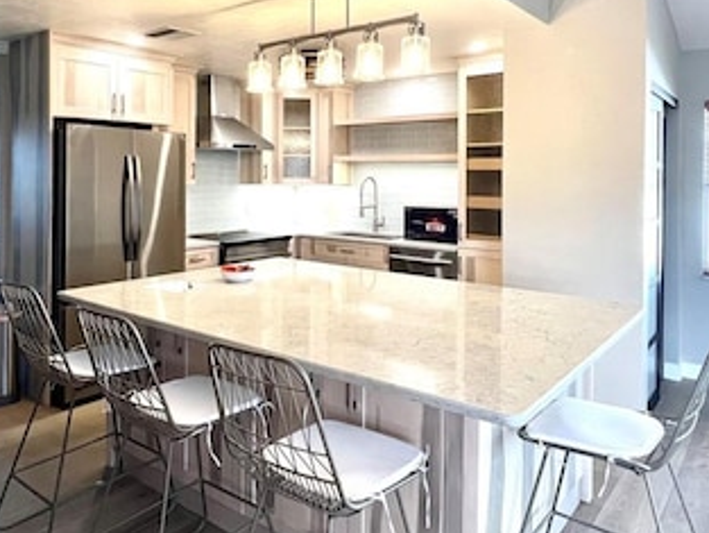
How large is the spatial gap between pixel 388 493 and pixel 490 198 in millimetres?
3020

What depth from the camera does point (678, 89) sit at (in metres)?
4.25

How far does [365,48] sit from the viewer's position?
2289mm

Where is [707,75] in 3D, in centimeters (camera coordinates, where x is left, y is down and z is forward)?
(-249, -137, 419)

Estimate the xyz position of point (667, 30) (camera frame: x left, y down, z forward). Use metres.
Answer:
(-1.91, -1.46, 3.60)

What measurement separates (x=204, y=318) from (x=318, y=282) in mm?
848

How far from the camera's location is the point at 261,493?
6.50 feet

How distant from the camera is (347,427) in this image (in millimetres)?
1974

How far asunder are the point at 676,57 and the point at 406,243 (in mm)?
2321

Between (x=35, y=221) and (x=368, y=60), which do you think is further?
(x=35, y=221)

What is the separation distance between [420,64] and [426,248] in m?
2.50

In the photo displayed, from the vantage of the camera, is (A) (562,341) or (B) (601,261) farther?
(B) (601,261)

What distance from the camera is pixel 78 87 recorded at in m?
3.63

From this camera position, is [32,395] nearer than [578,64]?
No

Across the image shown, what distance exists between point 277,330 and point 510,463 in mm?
874

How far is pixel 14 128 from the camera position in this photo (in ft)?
12.4

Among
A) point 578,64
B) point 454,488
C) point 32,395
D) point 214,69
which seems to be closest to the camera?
point 454,488

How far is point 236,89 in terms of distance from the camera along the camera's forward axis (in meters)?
5.15

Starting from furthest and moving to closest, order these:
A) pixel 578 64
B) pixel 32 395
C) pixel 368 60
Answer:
pixel 32 395 > pixel 578 64 > pixel 368 60

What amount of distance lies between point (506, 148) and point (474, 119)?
3.63 ft

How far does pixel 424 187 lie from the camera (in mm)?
5408

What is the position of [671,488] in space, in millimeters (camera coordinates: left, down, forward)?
(-1456, 992, 3016)

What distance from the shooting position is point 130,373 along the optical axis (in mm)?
2259
